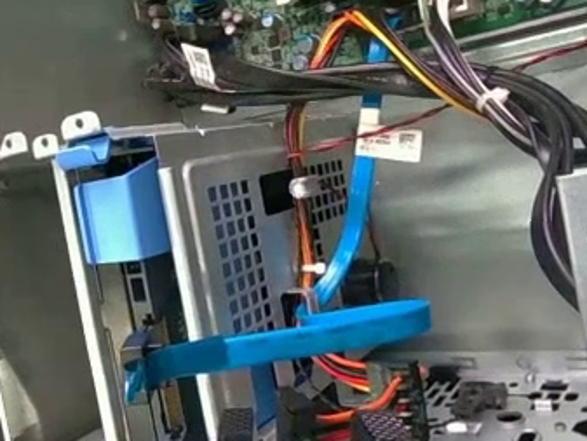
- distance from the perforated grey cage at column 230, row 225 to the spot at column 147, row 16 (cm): 16.7
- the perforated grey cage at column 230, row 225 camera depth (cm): 24.1
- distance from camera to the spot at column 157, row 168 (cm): 21.9
